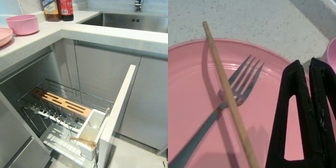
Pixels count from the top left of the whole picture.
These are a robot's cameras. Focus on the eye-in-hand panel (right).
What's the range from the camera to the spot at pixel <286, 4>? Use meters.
0.436 m

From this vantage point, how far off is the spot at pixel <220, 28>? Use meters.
0.358 m

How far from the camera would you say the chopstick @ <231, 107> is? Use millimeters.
259 mm

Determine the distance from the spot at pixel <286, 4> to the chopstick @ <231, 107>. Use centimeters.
23.7 cm

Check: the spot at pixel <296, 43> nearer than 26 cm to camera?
no

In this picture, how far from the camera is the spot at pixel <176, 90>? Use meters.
0.281 m

